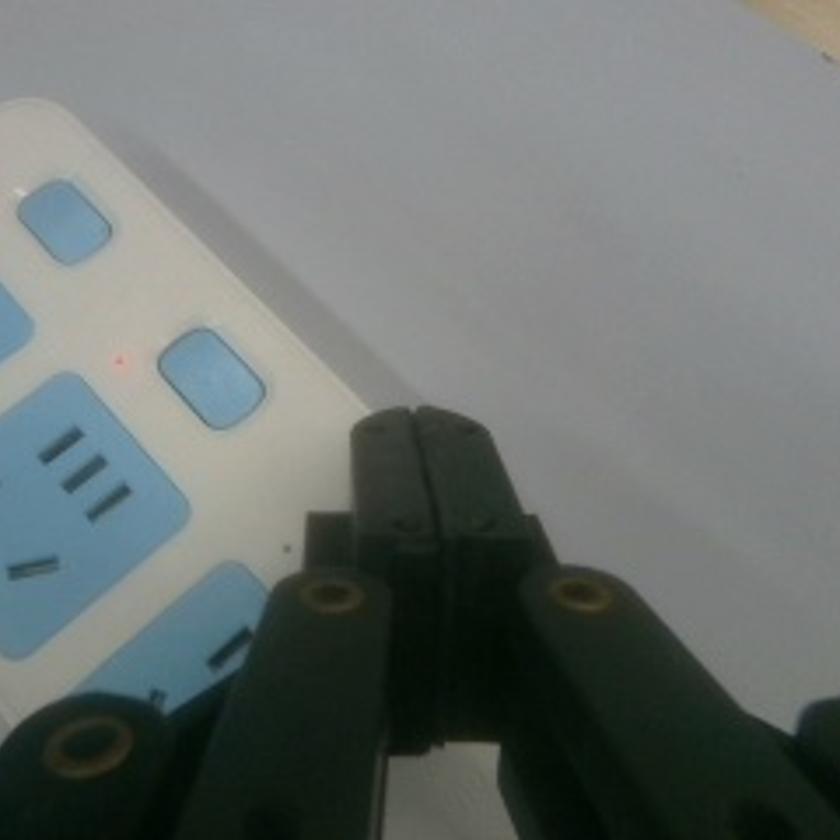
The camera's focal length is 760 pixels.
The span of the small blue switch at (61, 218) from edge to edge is 1.1 cm.
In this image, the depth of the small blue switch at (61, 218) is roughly 13.7 cm.
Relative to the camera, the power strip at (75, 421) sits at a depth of 12.2 cm.
